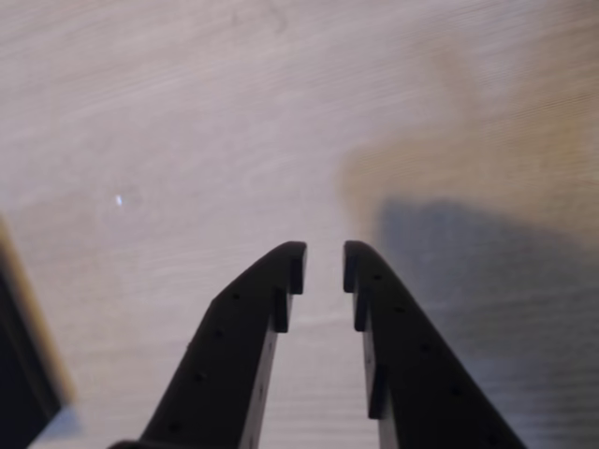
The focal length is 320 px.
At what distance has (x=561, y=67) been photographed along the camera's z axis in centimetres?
14.6

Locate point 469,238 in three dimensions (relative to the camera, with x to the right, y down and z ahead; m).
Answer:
(0.085, 0.005, 0.162)

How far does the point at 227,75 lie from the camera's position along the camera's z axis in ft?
0.601

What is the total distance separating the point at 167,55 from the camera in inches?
7.51

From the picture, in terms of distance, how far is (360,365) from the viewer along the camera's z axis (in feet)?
0.590

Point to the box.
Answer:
[18, 374]

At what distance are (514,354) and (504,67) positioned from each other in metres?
0.138

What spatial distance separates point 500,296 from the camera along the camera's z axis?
0.161 meters

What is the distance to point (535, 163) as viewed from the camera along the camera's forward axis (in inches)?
6.00

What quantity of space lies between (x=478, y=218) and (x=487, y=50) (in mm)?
79

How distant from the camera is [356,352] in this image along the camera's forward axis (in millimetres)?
180

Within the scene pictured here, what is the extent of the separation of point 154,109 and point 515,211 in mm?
204

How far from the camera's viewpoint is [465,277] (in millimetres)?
164

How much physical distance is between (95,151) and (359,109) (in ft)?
0.544

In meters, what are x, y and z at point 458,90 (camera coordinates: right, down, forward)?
(0.077, -0.067, 0.156)
